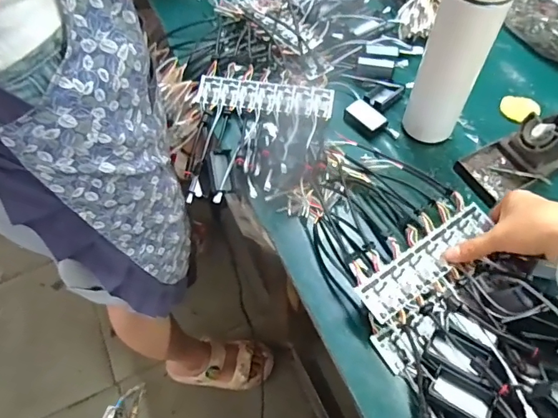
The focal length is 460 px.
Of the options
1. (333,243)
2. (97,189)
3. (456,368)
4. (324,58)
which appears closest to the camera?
(456,368)

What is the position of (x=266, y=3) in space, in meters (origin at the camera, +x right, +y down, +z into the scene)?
(-0.018, -0.309, 0.687)

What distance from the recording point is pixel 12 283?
3.961 feet

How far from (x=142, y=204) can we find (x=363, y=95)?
1.047 feet

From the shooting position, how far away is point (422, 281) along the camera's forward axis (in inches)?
17.44

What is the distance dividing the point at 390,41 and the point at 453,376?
44.5 cm

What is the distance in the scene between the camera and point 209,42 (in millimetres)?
634

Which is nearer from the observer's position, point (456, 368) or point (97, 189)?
point (456, 368)

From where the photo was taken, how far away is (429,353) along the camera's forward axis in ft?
1.387

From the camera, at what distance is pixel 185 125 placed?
1.974ft

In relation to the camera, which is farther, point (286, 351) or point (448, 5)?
point (286, 351)

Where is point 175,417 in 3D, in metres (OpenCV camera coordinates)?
(-0.251, 0.504, 1.101)

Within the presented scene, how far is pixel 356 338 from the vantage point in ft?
1.467

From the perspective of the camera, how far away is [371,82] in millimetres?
624

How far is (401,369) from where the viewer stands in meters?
0.429

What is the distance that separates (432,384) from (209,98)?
423 millimetres

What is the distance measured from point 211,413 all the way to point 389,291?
0.842m

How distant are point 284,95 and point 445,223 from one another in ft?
0.867

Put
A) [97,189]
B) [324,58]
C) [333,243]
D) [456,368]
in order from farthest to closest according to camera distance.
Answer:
[324,58] → [333,243] → [97,189] → [456,368]

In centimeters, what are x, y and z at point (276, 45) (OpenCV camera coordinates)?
(-0.3, -22.4, 62.3)

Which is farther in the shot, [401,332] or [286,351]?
[286,351]

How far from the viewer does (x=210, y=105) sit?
0.595m

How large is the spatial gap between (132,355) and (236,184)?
0.731 m
